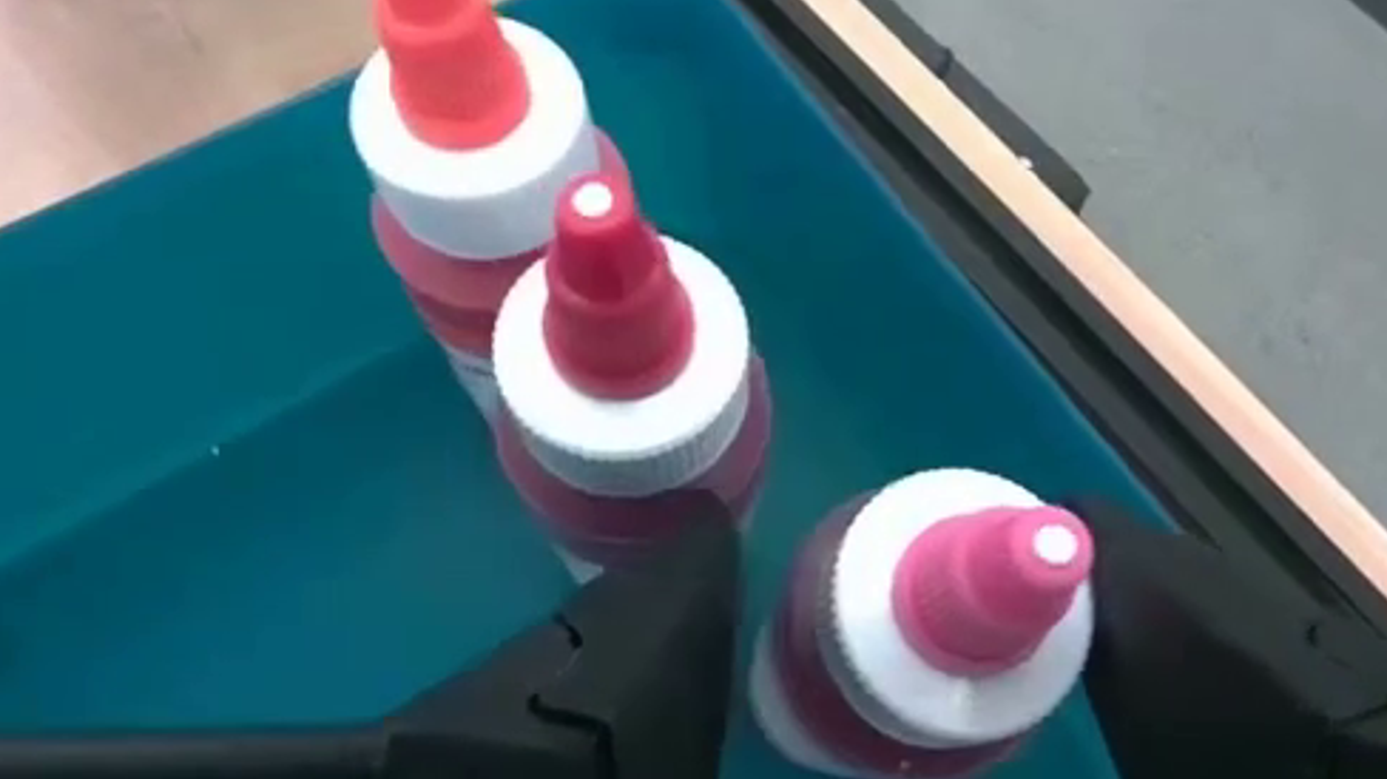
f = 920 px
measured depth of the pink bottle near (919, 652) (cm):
8.6
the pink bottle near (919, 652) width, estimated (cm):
3.2
